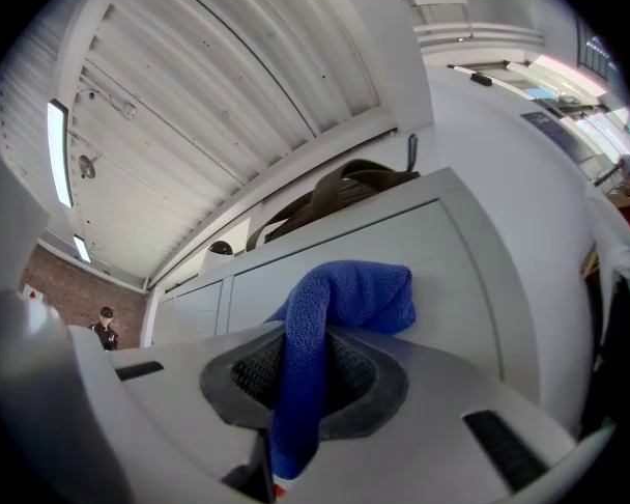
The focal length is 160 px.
How far from pixel x=254, y=192 is the blue cloth near x=345, y=297?
Answer: Roughly 124.4 cm.
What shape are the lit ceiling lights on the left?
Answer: Rectangular
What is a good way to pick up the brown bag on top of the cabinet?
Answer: Lift it by its strap.
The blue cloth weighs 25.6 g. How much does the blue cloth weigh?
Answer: 25.6 g
what's the gap in depth from the blue cloth near x=345, y=297 to pixel x=254, y=192
Answer: Looks like 102.9 cm.
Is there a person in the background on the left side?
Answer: Yes, there is.
